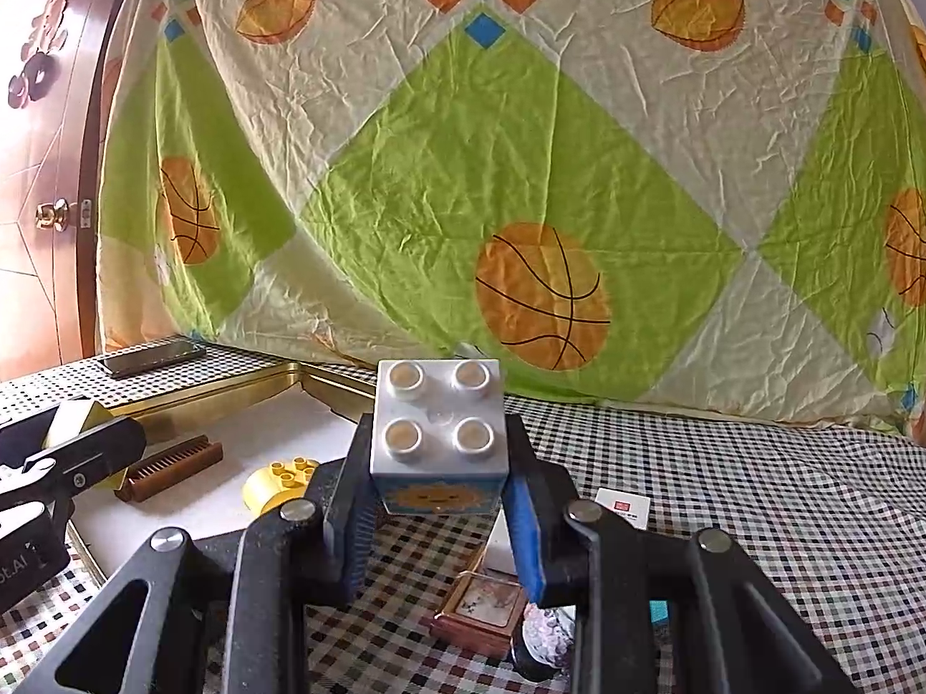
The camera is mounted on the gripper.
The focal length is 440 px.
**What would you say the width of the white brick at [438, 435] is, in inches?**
Approximately 1.2 inches.

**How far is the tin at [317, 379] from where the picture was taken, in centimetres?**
Approximately 43.4 centimetres.

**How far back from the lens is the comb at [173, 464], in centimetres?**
Approximately 26.6 centimetres.

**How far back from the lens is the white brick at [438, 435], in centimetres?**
Approximately 9.8 centimetres.

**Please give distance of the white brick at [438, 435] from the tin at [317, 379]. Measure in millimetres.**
Approximately 360 millimetres.

